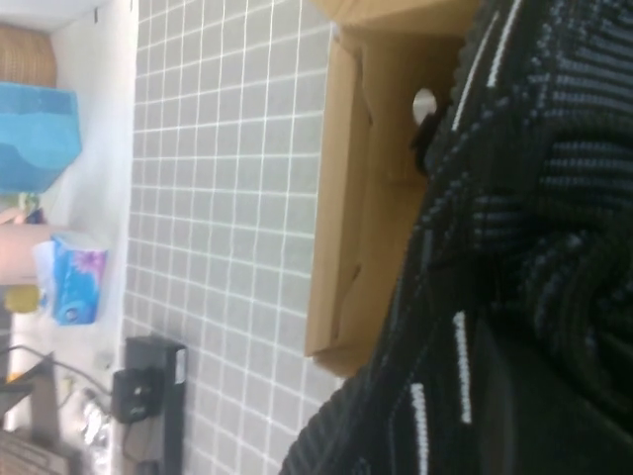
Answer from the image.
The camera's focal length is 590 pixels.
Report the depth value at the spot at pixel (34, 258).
1.015 meters
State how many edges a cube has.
A cube has 12 edges.
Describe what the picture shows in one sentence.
A blurry, tilted view shows a dark ribbed fabric item with white stitch-like dashes in front of an open brown cardboard box on a grey surface with a white grid, with various items along a white surface on the left.
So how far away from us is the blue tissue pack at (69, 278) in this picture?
0.976 meters
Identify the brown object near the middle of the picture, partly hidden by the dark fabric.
It is an open cardboard box.
